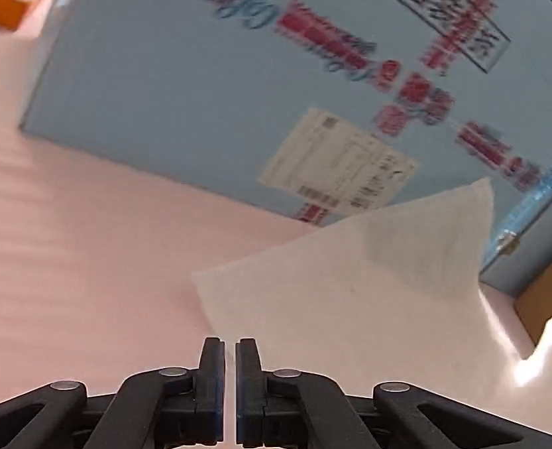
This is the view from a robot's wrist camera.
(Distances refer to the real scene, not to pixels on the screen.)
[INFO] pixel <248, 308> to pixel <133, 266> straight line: 76 mm
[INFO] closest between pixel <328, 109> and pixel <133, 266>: pixel <133, 266>
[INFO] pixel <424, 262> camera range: 481 mm
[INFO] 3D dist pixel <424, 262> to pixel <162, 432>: 425 mm
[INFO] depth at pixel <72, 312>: 222 mm
